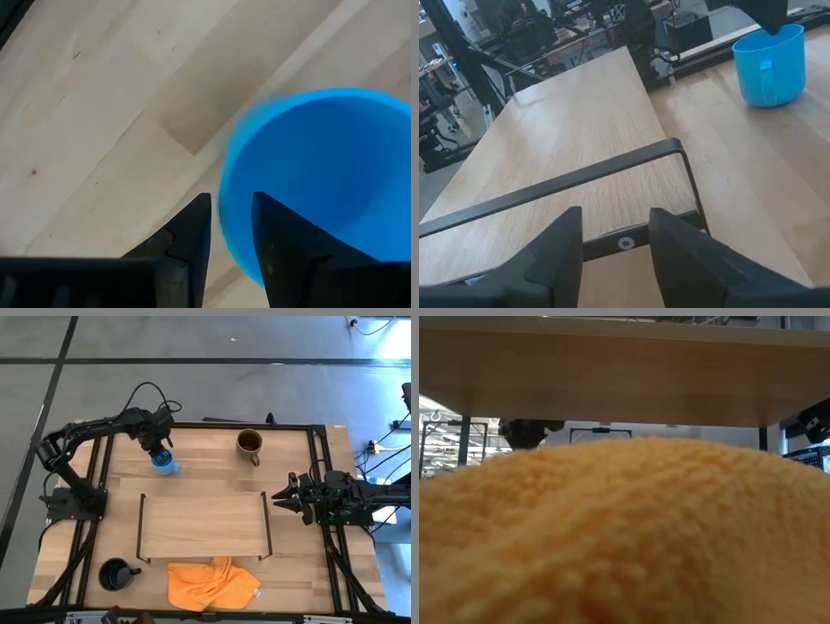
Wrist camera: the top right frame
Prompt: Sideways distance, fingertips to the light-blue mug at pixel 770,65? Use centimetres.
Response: right by 21.7 cm

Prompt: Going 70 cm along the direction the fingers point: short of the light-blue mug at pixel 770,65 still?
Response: nope

